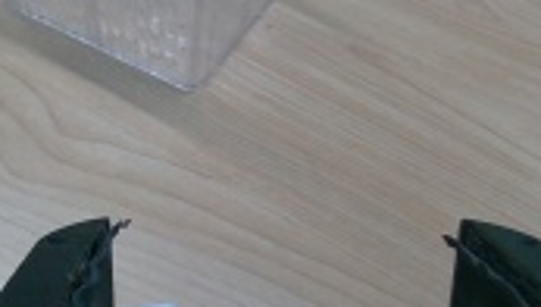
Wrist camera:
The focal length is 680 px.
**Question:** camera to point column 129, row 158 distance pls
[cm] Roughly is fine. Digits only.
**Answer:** 25

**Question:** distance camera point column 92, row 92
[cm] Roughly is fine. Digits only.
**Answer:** 27

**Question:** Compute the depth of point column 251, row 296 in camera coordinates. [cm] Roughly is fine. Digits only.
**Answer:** 23

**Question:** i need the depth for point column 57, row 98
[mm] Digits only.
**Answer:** 267

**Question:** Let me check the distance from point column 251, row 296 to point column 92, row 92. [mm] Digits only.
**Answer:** 106

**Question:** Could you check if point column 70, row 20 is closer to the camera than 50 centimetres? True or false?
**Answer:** True

